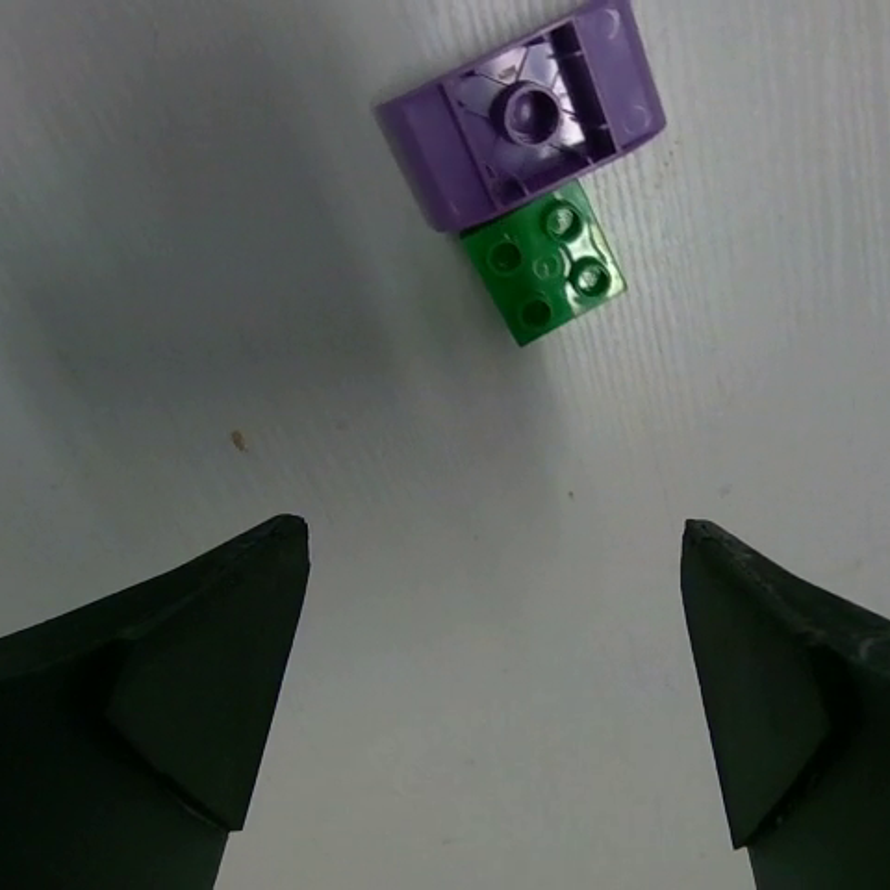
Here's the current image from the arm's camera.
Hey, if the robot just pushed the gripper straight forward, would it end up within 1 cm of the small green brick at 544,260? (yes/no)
no
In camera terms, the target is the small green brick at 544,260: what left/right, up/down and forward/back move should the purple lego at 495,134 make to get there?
right 1.1 cm / down 2.4 cm / forward 1.5 cm
